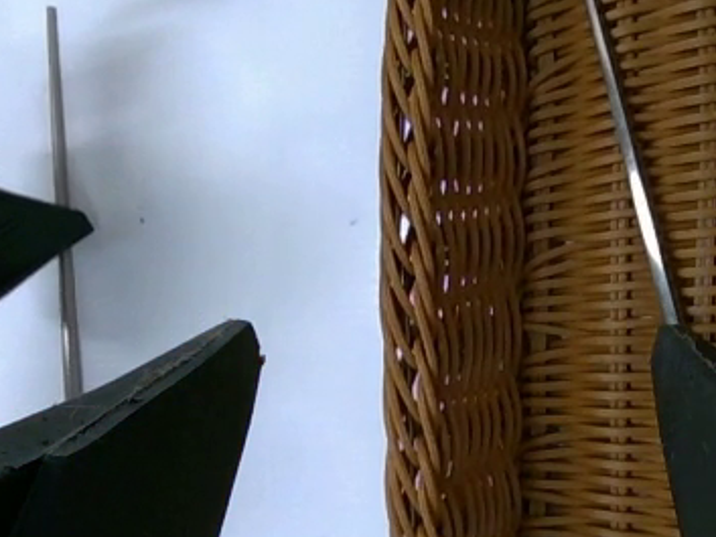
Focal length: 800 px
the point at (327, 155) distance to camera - 332 millimetres
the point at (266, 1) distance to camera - 353 millimetres
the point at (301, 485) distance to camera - 340 millimetres
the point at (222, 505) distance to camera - 139 millimetres
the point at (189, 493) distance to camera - 122 millimetres
